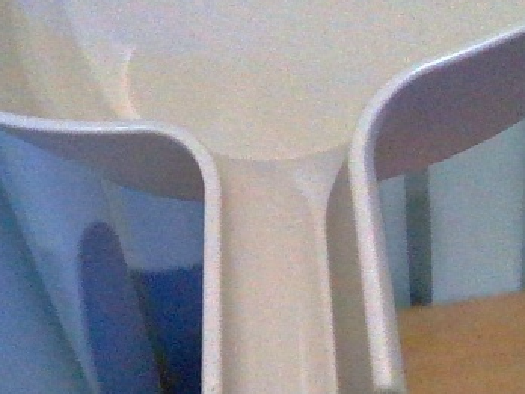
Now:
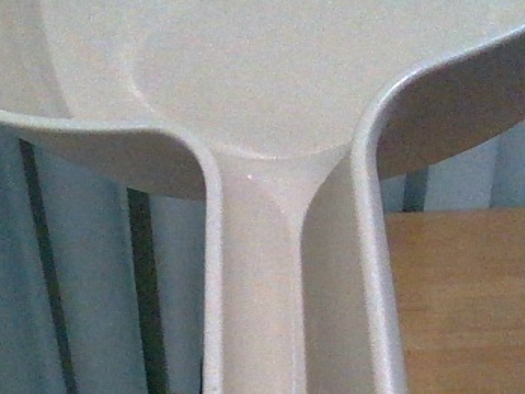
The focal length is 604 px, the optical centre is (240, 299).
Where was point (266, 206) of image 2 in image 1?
moved
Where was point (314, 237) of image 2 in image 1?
moved
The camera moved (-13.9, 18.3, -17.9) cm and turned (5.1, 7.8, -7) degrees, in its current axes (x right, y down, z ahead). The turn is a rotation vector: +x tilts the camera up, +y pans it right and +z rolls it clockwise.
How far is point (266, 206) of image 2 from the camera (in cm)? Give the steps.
Same point in image 1: it moved, so can't triangulate
Estimated depth ≈ 10.9 cm
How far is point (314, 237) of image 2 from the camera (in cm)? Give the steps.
Same point in image 1: it moved, so can't triangulate
Estimated depth ≈ 10.4 cm
